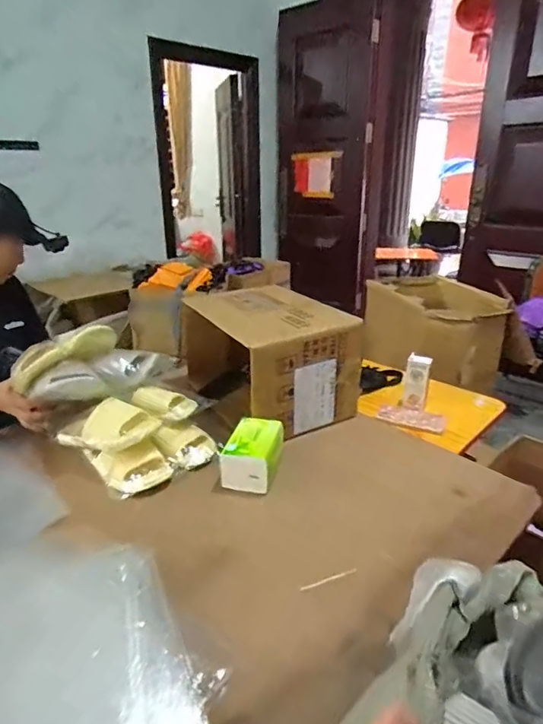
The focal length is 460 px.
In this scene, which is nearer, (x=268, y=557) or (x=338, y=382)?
(x=268, y=557)

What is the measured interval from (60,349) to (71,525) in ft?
1.111

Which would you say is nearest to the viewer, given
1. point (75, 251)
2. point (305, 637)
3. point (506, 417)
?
point (305, 637)

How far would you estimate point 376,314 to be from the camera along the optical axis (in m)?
1.934

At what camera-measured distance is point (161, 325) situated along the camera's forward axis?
1.960 metres

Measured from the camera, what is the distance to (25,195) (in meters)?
2.354

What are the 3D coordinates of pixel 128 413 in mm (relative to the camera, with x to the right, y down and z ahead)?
(-275, 98, 888)

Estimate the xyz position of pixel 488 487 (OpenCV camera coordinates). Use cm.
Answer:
(40.3, 23.2, 85.9)

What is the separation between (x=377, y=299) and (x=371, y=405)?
88.9 cm

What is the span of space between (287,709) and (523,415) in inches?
73.60

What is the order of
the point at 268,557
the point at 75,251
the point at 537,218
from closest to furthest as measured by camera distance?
the point at 268,557
the point at 537,218
the point at 75,251

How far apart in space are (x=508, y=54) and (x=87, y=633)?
8.673ft

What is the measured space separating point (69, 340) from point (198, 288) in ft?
3.593

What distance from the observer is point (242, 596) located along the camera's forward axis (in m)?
0.658

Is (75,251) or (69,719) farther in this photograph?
(75,251)

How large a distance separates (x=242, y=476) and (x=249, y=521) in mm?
90

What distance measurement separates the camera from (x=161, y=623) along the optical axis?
0.586m

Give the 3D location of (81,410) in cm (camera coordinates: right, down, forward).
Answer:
(-39.7, 10.1, 96.8)

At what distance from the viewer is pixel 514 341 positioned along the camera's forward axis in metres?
1.937

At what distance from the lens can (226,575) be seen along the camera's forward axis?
0.695 metres

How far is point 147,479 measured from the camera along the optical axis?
0.856 metres

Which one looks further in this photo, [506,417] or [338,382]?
[506,417]

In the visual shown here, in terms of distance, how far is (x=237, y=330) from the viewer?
1.222 metres
